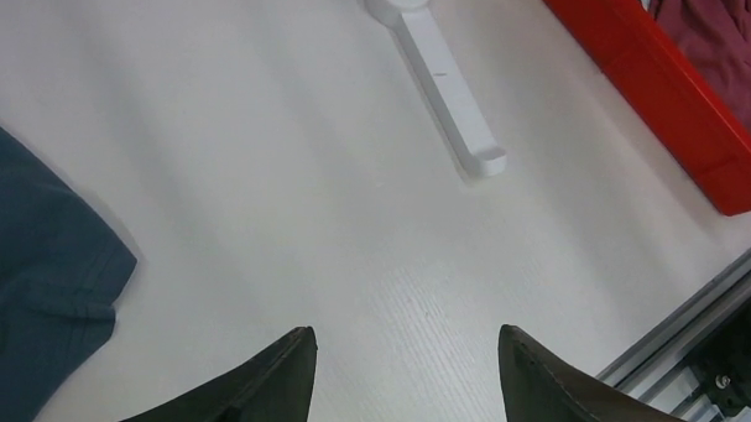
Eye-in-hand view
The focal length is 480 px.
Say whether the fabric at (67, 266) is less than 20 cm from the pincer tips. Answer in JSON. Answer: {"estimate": false}
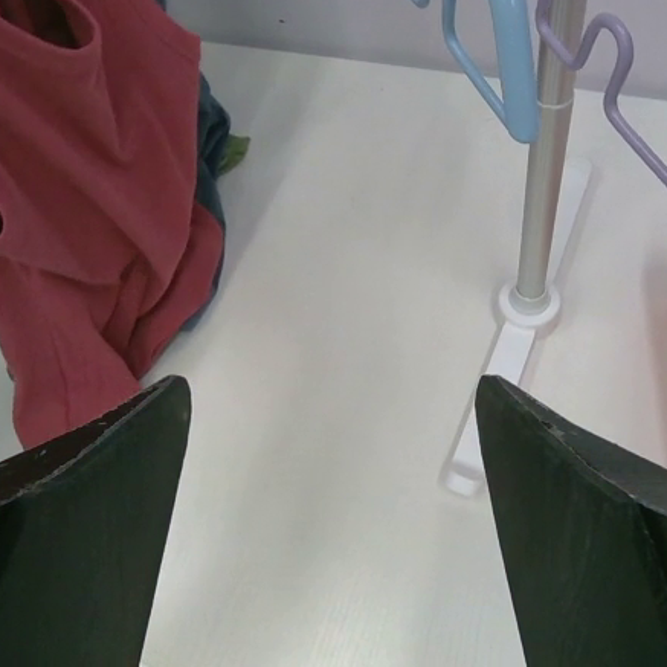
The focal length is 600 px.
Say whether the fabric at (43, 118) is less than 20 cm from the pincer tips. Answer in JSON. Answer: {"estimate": false}
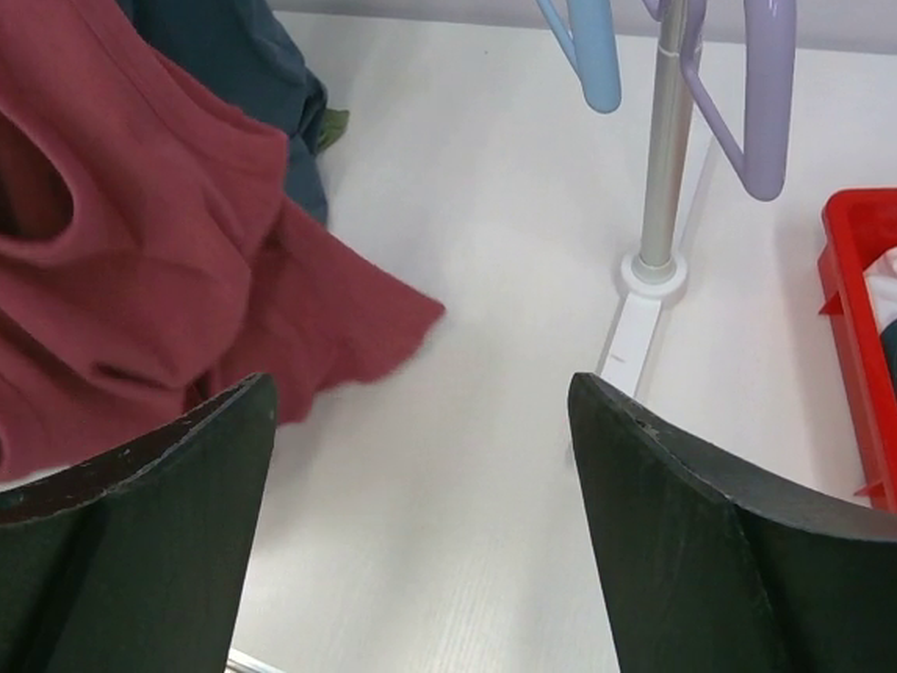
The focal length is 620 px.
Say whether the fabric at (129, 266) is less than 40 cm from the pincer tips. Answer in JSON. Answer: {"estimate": true}
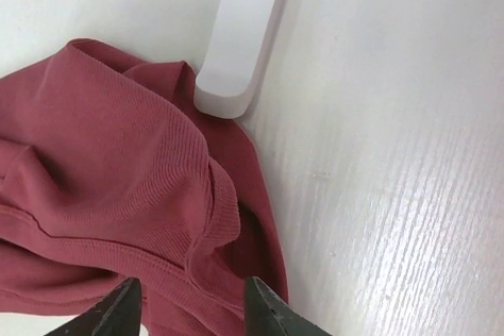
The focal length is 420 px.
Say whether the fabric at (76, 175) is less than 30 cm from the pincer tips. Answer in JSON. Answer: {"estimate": true}
